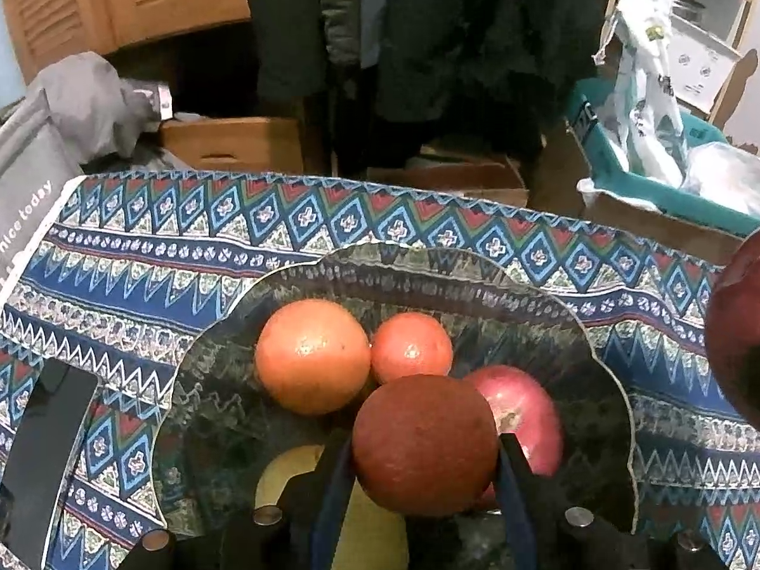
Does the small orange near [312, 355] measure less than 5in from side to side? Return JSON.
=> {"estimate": true}
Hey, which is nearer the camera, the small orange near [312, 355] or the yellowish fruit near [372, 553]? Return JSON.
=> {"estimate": "yellowish fruit"}
